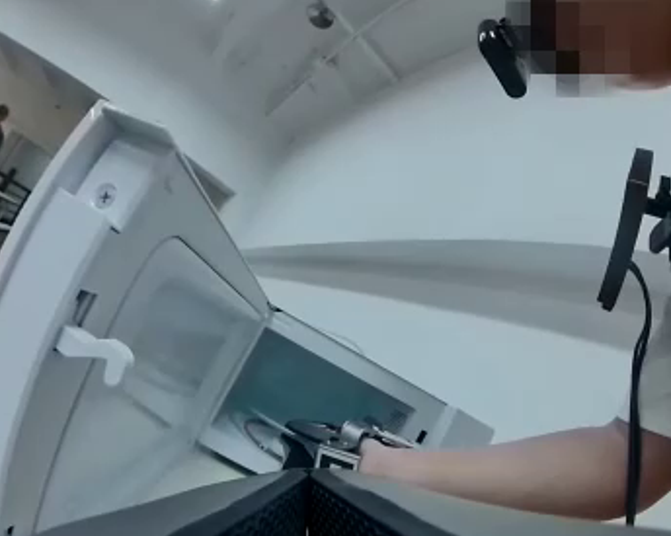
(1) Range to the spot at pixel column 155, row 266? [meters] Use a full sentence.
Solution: The image puts the spot at pixel column 155, row 266 at a depth of 0.11 meters.
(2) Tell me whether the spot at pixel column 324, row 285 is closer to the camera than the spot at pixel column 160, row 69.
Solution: yes
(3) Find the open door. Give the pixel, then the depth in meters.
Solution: column 51, row 355, 0.07 meters
